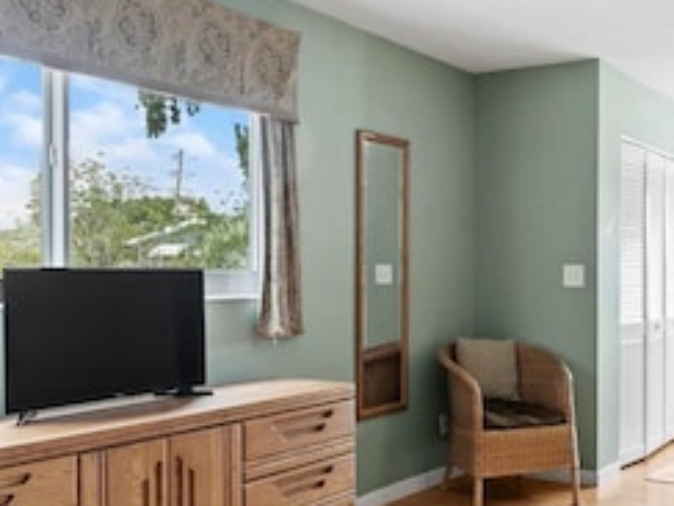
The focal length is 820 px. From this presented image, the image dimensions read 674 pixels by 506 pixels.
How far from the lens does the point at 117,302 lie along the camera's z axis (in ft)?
10.6

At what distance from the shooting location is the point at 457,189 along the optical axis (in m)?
5.20

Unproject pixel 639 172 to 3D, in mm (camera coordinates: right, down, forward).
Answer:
(2040, -547, 5278)

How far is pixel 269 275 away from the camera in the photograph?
3.97 m

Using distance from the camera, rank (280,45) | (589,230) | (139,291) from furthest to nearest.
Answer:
(589,230)
(280,45)
(139,291)

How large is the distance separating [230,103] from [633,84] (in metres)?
2.81

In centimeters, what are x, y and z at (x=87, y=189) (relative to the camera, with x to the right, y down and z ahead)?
(-90, -24, 345)

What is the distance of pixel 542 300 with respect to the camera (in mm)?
4945

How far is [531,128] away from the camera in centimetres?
503

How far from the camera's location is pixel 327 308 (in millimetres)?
4321

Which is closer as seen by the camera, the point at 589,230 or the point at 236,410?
the point at 236,410

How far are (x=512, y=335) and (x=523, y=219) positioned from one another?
2.43 feet

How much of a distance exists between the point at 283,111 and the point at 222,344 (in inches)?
43.5

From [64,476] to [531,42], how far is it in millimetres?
3189

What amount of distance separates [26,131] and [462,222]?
271 centimetres

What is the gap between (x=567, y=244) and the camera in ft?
15.8

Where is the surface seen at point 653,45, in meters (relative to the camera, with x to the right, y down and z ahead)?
(1.78, -1.18, 4.40)

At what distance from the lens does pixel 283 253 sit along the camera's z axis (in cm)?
398

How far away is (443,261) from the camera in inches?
199

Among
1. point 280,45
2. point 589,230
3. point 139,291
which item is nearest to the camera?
point 139,291

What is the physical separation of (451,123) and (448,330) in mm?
1300

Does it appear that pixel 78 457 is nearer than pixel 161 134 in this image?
Yes

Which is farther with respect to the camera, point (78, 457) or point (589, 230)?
point (589, 230)
